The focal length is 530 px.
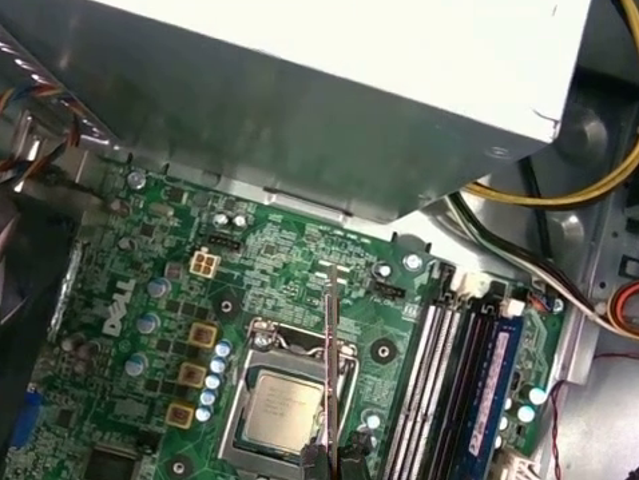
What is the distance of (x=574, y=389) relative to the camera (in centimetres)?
26.9

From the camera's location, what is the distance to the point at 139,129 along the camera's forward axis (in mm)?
202

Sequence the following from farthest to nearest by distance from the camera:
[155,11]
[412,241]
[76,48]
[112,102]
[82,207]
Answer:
[412,241] > [82,207] > [112,102] > [76,48] > [155,11]

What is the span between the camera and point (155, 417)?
23.2 centimetres

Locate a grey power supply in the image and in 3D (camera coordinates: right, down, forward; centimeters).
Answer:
(277, 39), at (-0.8, -4.0, 10.6)

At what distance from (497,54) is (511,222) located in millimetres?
170

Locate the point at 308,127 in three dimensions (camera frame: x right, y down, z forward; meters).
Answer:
(-0.003, -0.030, 0.144)

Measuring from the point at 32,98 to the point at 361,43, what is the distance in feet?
0.435

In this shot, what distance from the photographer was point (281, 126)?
0.150 meters

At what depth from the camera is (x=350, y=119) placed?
0.129 m

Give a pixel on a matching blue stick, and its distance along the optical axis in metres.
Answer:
(491, 379), 0.228 metres

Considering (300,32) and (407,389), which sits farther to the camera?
(407,389)

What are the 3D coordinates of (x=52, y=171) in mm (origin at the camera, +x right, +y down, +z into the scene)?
(-103, -26, 201)

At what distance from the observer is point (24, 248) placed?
0.164 m

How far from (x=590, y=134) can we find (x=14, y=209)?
0.264m

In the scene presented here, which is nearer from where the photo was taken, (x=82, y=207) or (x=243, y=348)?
(x=82, y=207)

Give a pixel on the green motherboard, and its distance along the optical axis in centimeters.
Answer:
(143, 332), 22.7 centimeters

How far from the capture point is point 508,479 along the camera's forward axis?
22.4 cm

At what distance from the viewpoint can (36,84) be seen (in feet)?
0.544

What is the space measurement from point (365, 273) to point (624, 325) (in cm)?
11.6
